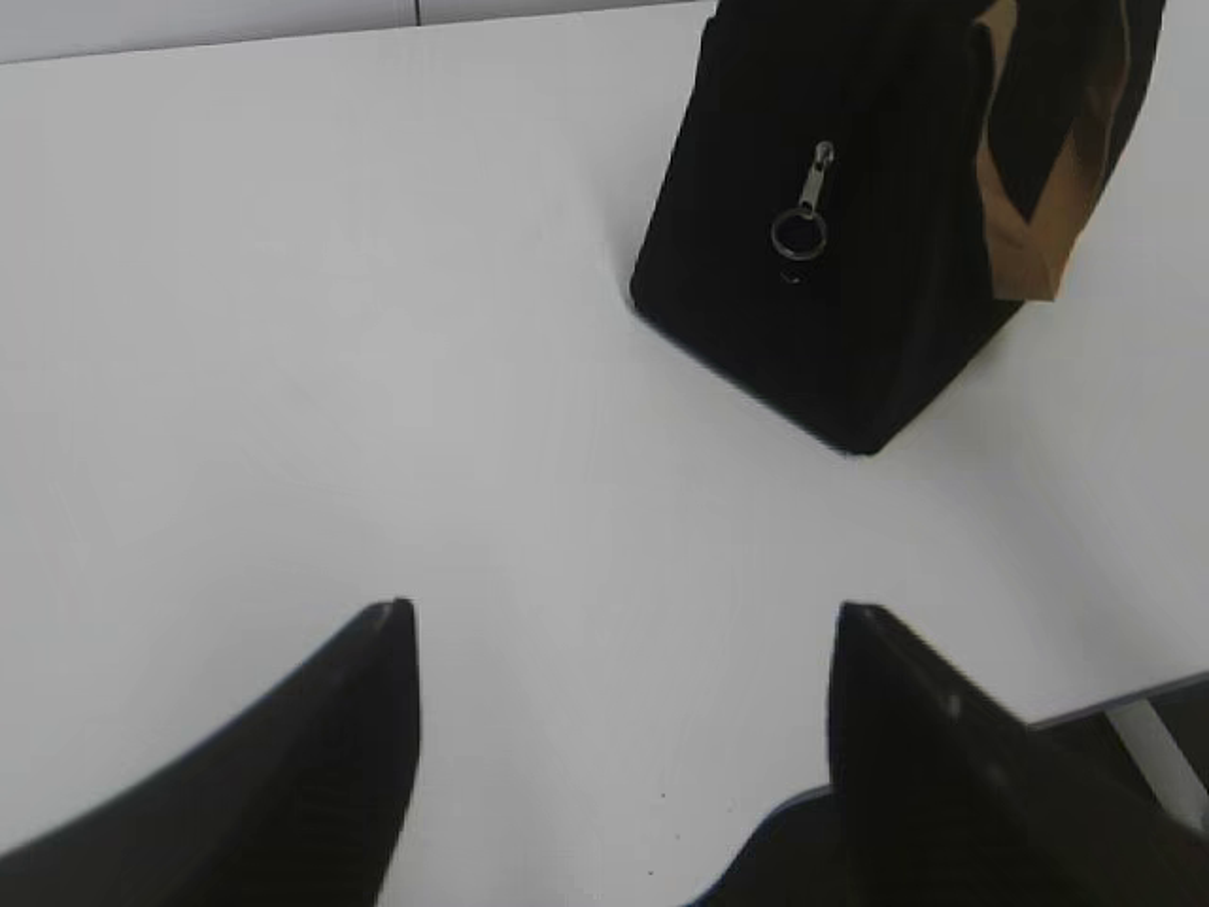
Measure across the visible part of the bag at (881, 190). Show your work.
Physical span ≈ 19.7 cm
Edge pixels: (679, 131), (1073, 247)
Span in pixels = √((1073 − 679)² + (247 − 131)²) = 411 px
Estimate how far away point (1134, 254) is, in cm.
53.2
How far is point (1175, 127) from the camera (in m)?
0.609
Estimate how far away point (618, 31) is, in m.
0.662
